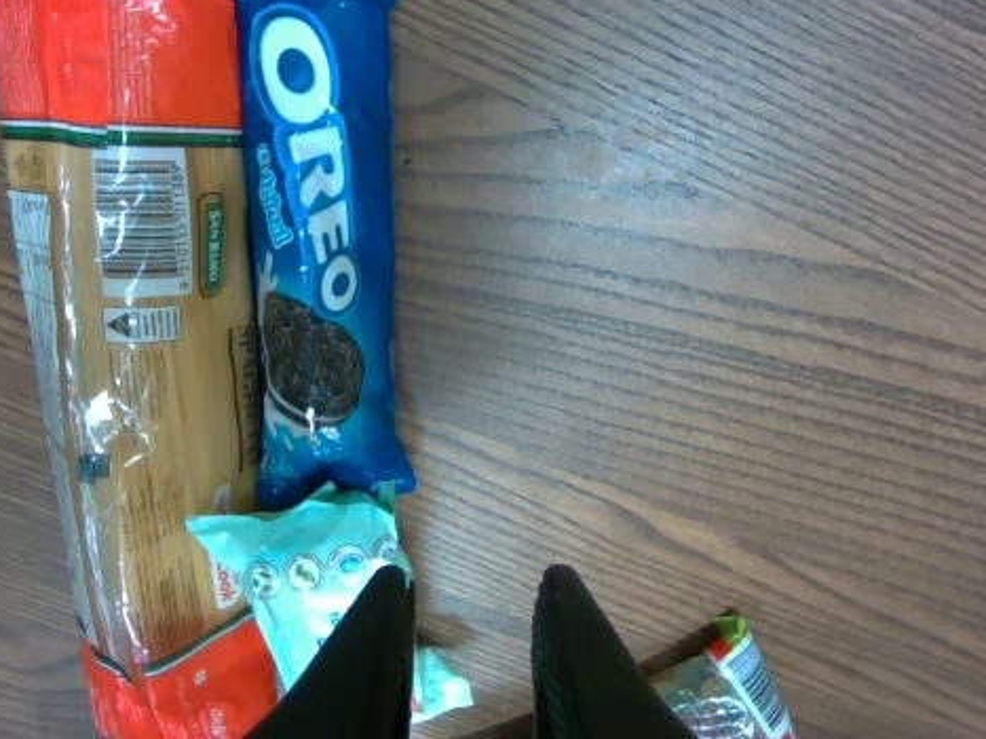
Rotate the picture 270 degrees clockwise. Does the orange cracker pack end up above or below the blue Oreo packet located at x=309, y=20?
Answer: below
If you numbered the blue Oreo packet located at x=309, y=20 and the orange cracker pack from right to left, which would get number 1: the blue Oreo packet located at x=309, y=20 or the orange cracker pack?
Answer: the blue Oreo packet
